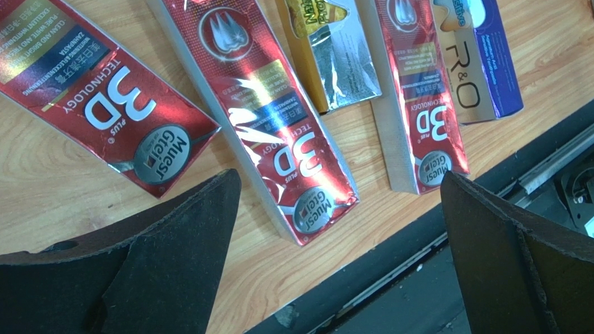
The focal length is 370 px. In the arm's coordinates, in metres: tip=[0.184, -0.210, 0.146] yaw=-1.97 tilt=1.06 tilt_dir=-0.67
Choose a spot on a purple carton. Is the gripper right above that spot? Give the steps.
Purple carton: pixel (468, 19)
Going straight down, the gripper lands at: (273, 180)
Offset right in the picture ≈ 0.165 m
Offset up in the picture ≈ 0.142 m
Picture right, in the arm's axes = (cos(yaw), sin(yaw)) = (cos(-1.97), sin(-1.97)) = (-0.389, -0.921)
Picture up, in the arm's axes = (-sin(yaw), cos(yaw)) = (0.921, -0.389)
Move = offset right * picture right + offset up * picture up = 0.165 * (-0.389, -0.921) + 0.142 * (0.921, -0.389) = (0.067, -0.207) m
Target = tip + move = (0.184, -0.210) + (0.067, -0.207) = (0.251, -0.417) m
Distance to move = sqrt(0.067^2 + (-0.207)^2) = 0.218 m
Lined up (within 0.02 m)? 0.218 >= 0.02, so no
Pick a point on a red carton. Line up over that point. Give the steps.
Red carton: pixel (415, 117)
Going straight down, the gripper lands at: (273, 180)
Offset right in the picture ≈ 0.113 m
Offset up in the picture ≈ 0.052 m
Picture right, in the arm's axes = (cos(yaw), sin(yaw)) = (cos(-1.97), sin(-1.97)) = (-0.389, -0.921)
Picture up, in the arm's axes = (-sin(yaw), cos(yaw)) = (0.921, -0.389)
Move = offset right * picture right + offset up * picture up = 0.113 * (-0.389, -0.921) + 0.052 * (0.921, -0.389) = (0.004, -0.124) m
Target = tip + move = (0.184, -0.210) + (0.004, -0.124) = (0.188, -0.334) m
Distance to move = sqrt(0.004^2 + (-0.124)^2) = 0.124 m
Lined up before the move (within 0.02 m)? 0.124 >= 0.02, so no
